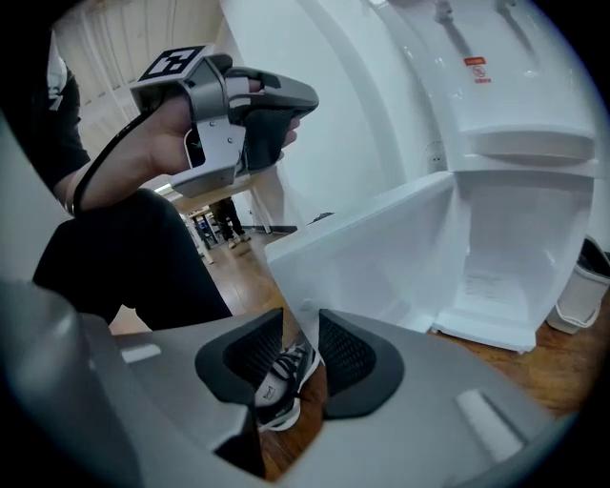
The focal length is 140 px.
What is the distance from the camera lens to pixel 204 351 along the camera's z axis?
0.149 ft

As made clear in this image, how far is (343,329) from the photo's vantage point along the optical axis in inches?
2.96

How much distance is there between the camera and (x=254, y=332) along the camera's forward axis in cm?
7.2

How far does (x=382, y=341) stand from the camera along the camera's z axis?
2.26 inches

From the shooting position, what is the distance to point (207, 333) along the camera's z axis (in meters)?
0.059

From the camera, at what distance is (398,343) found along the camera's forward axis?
0.175 feet

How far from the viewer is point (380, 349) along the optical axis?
52 millimetres

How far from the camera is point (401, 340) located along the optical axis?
0.055 metres

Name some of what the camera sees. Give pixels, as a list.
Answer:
- cabinet [496,257]
- shoe [282,377]
